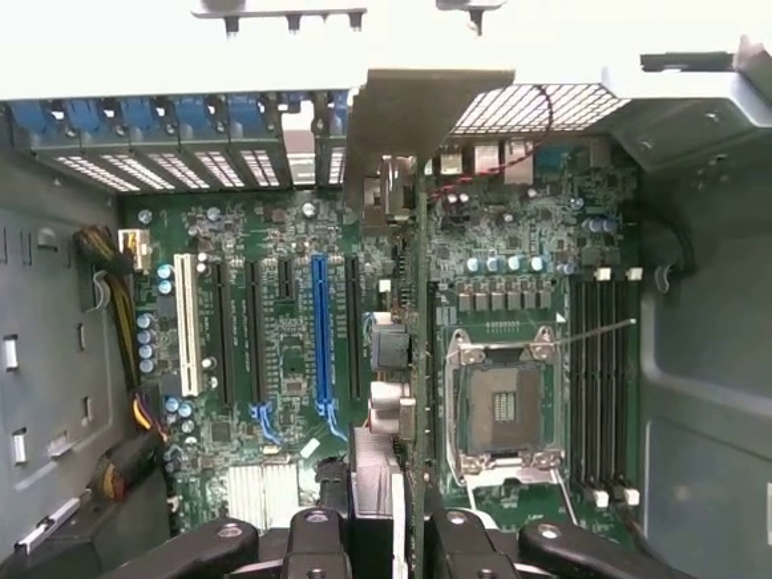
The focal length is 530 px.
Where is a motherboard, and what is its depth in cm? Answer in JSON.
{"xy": [298, 324], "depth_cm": 32.7}
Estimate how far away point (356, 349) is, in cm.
32.7
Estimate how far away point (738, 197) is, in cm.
25.3
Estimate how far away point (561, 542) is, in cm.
9.8
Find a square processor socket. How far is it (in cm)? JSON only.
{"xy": [501, 414], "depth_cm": 33.6}
